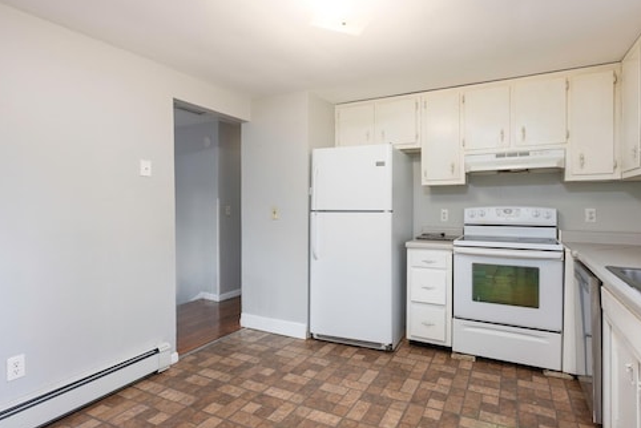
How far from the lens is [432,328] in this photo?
2775 millimetres

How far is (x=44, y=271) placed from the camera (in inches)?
82.9

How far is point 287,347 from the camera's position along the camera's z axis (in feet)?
9.86

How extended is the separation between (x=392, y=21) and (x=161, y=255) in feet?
7.38

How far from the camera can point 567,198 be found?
2.73 meters

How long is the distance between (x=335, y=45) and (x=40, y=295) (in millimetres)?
2251

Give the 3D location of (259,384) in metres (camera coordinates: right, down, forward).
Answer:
(-0.38, 1.15, 2.40)

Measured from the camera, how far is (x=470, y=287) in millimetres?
2574

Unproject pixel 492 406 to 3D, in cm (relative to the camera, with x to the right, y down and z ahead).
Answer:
(104, 115, 198)

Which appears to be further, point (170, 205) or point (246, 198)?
point (246, 198)

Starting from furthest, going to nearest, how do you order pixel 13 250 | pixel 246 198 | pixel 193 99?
pixel 246 198
pixel 193 99
pixel 13 250

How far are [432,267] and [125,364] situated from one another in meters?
2.30

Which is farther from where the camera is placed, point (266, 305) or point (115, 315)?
point (266, 305)

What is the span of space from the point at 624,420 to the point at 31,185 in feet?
10.3

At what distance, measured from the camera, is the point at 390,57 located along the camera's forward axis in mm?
2354

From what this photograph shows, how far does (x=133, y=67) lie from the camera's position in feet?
8.17

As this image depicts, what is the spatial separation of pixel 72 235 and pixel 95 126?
2.23ft

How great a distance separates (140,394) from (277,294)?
127 centimetres

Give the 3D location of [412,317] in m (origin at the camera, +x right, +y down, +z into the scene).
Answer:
(0.80, 0.87, 2.87)

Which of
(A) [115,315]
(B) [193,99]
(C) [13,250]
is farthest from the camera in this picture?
(B) [193,99]

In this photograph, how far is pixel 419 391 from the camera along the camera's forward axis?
7.21 feet

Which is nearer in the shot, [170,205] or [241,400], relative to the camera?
[241,400]

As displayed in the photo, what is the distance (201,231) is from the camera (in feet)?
15.5
